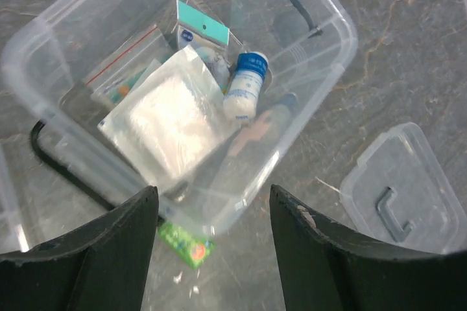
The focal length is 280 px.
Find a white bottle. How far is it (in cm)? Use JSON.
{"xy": [243, 93], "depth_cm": 26.5}
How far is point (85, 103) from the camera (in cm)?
26.7
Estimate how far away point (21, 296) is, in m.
0.049
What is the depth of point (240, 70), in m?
0.288
